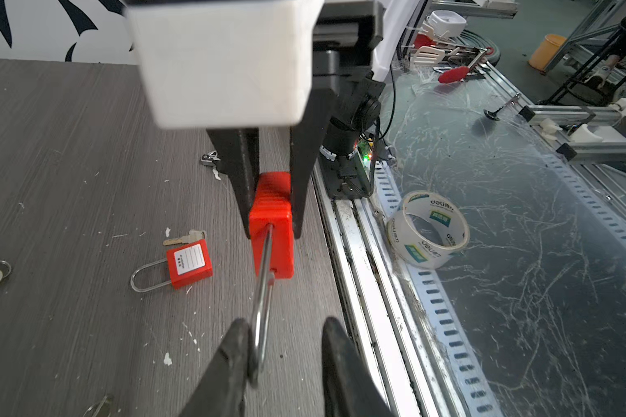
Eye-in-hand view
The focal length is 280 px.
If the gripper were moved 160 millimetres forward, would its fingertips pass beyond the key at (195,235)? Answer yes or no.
No

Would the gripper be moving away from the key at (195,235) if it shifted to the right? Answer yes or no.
Yes

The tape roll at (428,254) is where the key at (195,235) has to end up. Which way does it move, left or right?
Right

